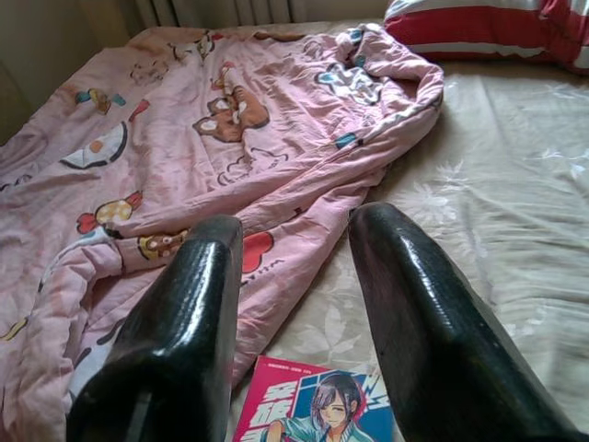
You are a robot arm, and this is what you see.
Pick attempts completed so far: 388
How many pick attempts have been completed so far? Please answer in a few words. 388 pick attempts
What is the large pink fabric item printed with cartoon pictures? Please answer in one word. Blanket
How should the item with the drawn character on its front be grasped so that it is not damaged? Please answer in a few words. Grip it gently, without bending it.
Could you estimate how far pixel (294, 244) is from the camera? approximately 433 mm
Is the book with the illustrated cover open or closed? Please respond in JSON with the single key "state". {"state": "closed"}
Estimate how far from the lens pixel (227, 101) is. approximately 763 mm
When you look at this picture and think about how far things are from the camera, which would you say is nearer, the comic book near (313, 405) or pixel (572, 183)? the comic book near (313, 405)
